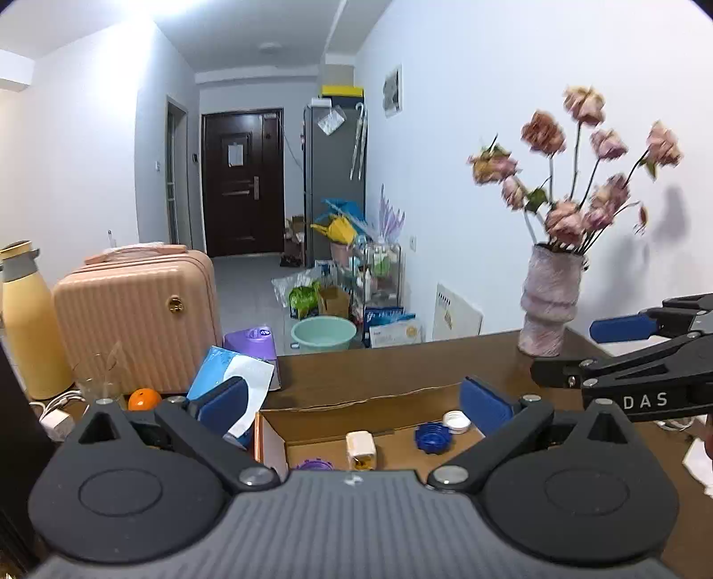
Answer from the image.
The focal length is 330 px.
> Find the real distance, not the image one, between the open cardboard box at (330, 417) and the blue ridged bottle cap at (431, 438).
roughly 5.7 inches
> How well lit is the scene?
The scene is brightly lit, with a strong glare near the ceiling at the upper left.
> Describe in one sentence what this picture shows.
A robot gripper with blue-padded fingers is held over an open box of small items on a brown table, with household objects around it and a hallway leading to a door behind.
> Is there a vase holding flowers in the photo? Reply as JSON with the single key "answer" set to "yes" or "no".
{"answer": "yes"}
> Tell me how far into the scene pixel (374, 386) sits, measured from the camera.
roughly 23.3 inches
